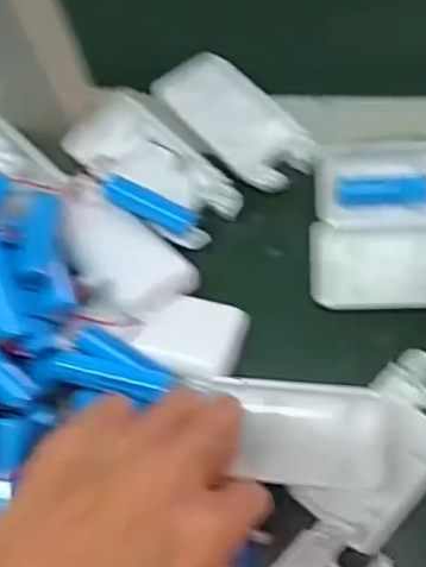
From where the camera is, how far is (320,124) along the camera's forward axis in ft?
1.212

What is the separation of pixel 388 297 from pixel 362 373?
0.137 feet

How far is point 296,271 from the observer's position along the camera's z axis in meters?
0.349

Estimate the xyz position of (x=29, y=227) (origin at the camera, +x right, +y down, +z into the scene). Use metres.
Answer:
(-0.083, -0.025, 0.312)

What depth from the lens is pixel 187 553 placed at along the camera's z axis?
20.3 cm

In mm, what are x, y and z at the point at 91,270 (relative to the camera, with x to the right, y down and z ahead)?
(-58, -5, 323)

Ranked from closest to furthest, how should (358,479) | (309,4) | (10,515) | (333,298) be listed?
(10,515)
(358,479)
(333,298)
(309,4)

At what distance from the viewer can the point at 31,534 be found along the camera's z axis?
0.204 meters

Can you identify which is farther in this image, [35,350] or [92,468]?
[35,350]

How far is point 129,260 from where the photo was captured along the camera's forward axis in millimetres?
334

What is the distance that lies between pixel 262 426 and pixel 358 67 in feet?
1.120

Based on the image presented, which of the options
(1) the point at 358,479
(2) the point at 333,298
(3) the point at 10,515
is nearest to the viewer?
(3) the point at 10,515

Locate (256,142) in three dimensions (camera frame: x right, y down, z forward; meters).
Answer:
(0.024, -0.076, 0.366)

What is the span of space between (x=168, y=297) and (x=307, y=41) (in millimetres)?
291

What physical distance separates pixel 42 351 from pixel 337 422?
13.7cm

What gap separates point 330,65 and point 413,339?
0.277m

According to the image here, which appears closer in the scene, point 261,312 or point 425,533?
point 425,533

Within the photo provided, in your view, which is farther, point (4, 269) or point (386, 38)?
point (386, 38)

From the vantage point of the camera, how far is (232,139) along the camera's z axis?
1.207ft

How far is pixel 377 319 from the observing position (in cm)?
33.8

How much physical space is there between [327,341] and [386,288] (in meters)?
0.040

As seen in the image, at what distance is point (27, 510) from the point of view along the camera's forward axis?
209 mm

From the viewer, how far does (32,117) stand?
36.4 cm
